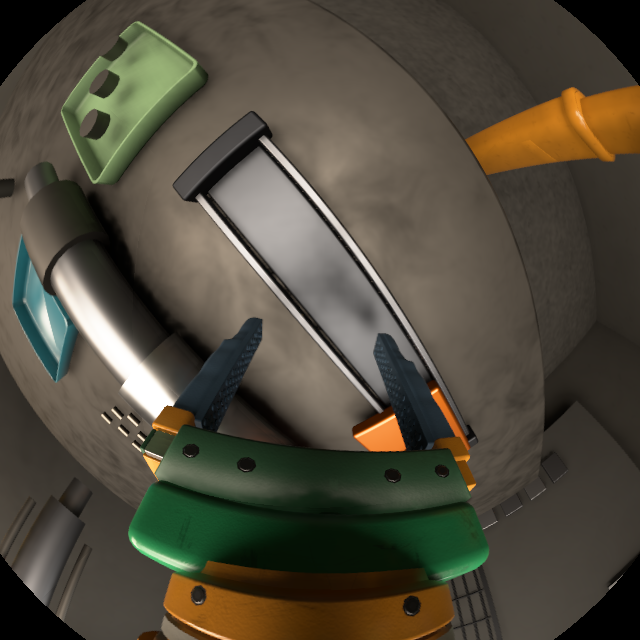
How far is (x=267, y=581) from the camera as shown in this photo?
0.020 meters

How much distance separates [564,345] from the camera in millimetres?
1173

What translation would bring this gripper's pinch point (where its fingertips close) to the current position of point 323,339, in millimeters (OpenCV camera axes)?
(3, 4, 18)

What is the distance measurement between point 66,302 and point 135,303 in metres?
0.068

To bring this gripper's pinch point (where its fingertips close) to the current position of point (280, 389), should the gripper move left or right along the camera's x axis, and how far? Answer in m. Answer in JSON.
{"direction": "left", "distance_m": 0.038}

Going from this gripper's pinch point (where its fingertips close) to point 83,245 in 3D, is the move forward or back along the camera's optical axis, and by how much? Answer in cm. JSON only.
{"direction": "back", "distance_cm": 4.6}

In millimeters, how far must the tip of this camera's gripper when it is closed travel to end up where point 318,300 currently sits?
31

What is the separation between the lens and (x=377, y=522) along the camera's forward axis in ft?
0.122

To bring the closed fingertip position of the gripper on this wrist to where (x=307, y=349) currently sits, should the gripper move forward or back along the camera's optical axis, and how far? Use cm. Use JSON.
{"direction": "forward", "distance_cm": 4.0}

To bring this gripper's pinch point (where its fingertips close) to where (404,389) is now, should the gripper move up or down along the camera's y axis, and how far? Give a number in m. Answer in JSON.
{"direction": "down", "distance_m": 0.021}

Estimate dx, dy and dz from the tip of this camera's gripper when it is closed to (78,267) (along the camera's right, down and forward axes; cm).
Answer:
(-19.2, -5.3, -5.1)

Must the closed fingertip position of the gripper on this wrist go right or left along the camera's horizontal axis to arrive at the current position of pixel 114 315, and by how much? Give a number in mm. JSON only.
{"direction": "left", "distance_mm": 157}

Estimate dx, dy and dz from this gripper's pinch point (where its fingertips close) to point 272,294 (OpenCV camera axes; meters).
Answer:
(-0.038, -0.032, 0.022)

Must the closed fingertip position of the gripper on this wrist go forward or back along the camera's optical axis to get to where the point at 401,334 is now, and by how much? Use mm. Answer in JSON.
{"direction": "forward", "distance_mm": 26}

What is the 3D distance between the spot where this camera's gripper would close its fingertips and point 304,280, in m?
0.044

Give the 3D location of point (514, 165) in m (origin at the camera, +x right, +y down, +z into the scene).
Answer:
(0.481, -0.382, 0.361)

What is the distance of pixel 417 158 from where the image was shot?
0.147m

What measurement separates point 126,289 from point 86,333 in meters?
0.052

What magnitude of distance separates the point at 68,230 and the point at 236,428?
22.1 cm

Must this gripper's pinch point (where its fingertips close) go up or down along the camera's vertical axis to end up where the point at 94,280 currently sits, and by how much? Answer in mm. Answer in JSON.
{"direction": "up", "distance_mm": 43}
